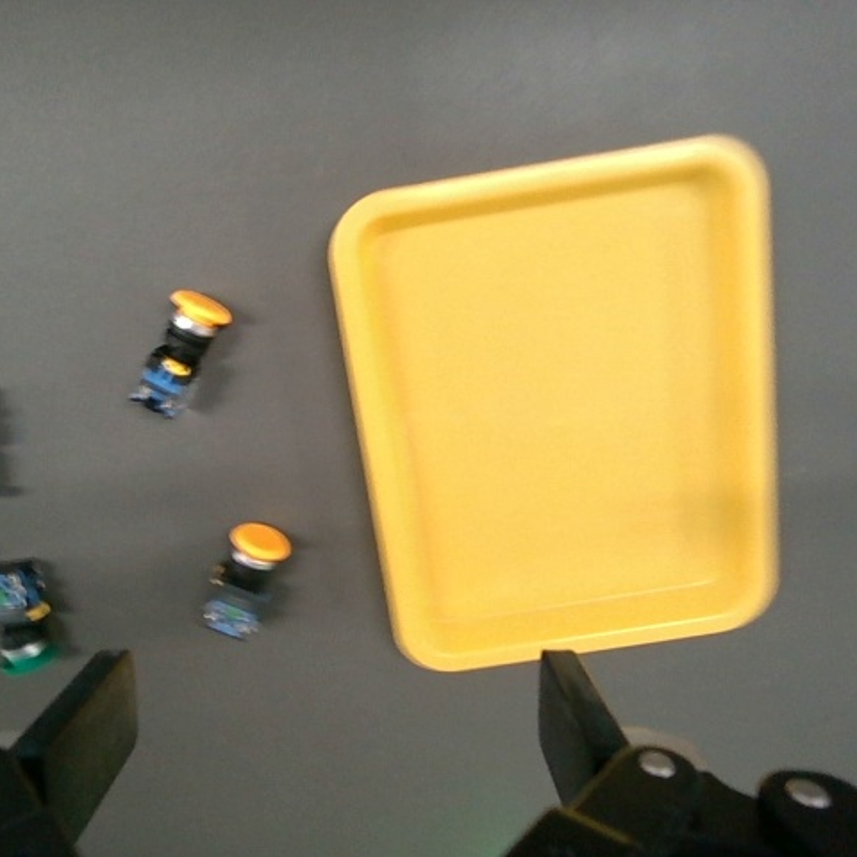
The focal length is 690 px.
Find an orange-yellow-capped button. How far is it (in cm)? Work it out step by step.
Position in the image: (263, 543)
Endpoints: (232, 542), (290, 542)
Span in pixels = 290 - 232 = 58 px
Real span ≈ 4.0 cm
Depth = focal length · real span / span in pixels = 690 · 4.0 / 58 = 47.6 cm
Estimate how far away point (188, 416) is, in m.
0.482
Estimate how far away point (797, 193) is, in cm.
44.0
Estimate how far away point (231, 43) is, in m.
0.420
